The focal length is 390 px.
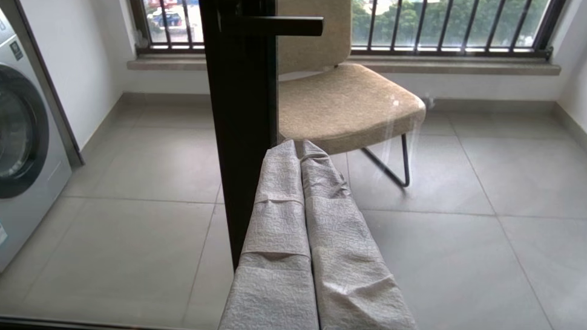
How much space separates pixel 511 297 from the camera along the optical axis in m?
1.347

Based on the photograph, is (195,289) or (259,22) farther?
(195,289)

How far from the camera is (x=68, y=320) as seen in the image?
124.1cm

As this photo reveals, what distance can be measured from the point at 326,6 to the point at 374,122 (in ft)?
1.920

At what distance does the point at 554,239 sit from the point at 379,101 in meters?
0.828

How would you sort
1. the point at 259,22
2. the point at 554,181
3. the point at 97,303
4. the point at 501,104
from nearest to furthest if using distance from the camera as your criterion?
the point at 259,22
the point at 97,303
the point at 554,181
the point at 501,104

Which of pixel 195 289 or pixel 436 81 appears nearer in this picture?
pixel 195 289

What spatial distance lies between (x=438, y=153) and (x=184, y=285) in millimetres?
1289

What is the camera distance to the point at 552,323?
4.186 ft

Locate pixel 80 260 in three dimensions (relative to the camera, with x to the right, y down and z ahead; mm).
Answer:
(-813, 364, 1430)

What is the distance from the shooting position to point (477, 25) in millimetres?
2066

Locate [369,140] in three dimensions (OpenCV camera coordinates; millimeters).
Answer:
(276, -86, 1477)

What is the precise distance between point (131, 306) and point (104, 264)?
22.8 cm

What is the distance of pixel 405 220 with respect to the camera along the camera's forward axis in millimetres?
1599

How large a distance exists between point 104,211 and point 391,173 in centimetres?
127.1

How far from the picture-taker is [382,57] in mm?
2109

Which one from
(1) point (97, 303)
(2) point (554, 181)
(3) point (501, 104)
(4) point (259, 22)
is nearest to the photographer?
(4) point (259, 22)

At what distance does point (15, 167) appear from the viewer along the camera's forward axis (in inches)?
53.65

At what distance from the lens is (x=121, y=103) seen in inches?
86.37

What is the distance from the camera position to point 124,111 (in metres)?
2.151

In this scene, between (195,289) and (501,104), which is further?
(501,104)

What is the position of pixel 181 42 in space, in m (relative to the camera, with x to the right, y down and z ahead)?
(-0.619, -0.674, 2.156)

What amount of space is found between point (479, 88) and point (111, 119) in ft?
6.450
